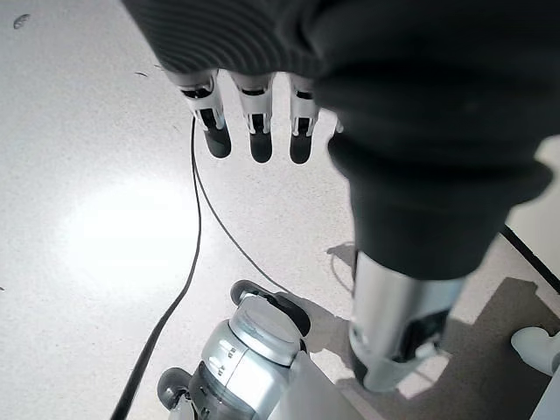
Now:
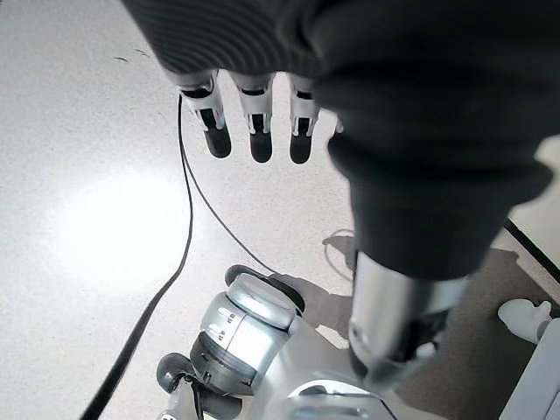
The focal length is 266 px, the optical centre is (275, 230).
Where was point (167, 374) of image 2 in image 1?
[168, 389]
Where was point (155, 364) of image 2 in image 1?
[156, 378]
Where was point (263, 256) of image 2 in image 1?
[270, 272]
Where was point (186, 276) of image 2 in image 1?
[193, 289]
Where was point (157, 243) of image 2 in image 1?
[165, 255]
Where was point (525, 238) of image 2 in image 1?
[540, 264]
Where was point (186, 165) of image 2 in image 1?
[197, 178]
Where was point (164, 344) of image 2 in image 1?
[167, 358]
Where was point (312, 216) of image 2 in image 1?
[321, 233]
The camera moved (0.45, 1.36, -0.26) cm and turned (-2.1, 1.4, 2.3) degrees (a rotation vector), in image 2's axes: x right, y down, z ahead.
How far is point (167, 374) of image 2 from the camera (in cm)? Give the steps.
In image 1: (168, 389)
Lens distortion: small
Corrected for the turn = (168, 389) rotated by (2.1, -1.4, -2.3) degrees = (169, 382)
Parallax in y = 382 - 374 = 8 px, too small to triangulate
Estimated depth: about 54.0 cm
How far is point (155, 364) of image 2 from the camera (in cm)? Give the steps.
In image 1: (156, 378)
Lens distortion: small
Corrected for the turn = (156, 378) rotated by (2.1, -1.4, -2.3) degrees = (156, 372)
Parallax in y = 372 - 364 = 8 px, too small to triangulate
Estimated depth: about 56.7 cm
